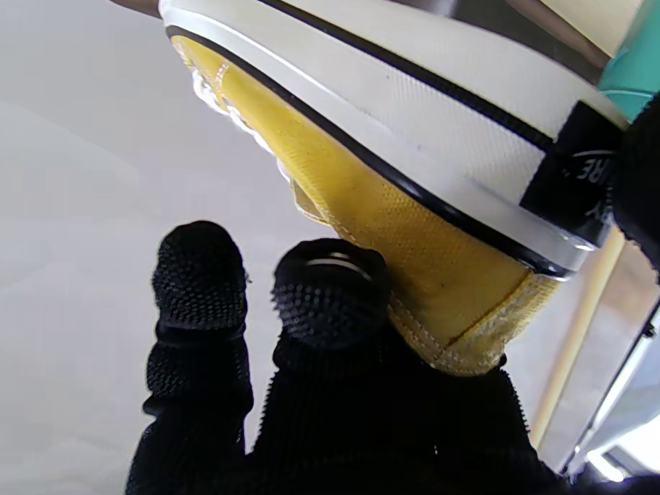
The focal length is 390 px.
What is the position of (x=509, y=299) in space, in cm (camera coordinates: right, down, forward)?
(3.9, 1.1, 8.4)

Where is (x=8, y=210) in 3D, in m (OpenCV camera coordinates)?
(-0.288, -0.034, 0.370)

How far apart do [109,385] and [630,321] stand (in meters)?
1.107

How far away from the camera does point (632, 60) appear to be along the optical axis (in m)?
0.349

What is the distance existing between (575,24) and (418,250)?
62.5 cm

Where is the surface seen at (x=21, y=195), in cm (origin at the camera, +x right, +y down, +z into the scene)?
(-27.6, -4.7, 36.8)

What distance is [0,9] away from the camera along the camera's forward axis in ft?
1.047

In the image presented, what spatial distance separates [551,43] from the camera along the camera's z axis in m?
0.555

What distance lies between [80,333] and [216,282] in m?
0.418

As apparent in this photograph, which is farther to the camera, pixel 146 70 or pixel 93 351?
pixel 93 351

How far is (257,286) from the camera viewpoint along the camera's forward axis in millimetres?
478

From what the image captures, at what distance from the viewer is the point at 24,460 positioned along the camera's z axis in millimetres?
456

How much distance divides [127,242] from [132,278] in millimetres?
41

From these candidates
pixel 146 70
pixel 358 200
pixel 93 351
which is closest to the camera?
pixel 358 200

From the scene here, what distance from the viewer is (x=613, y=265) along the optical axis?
0.818m

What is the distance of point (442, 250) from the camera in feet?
0.285

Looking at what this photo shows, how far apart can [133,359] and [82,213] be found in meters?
0.174

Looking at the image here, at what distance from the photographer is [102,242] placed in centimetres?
40.3

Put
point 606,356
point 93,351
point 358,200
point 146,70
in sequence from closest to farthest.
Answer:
point 358,200 < point 146,70 < point 93,351 < point 606,356

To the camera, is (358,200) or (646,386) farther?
(646,386)

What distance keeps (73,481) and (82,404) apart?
0.105 m

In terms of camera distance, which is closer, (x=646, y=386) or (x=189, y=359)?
(x=189, y=359)

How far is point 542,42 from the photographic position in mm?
553
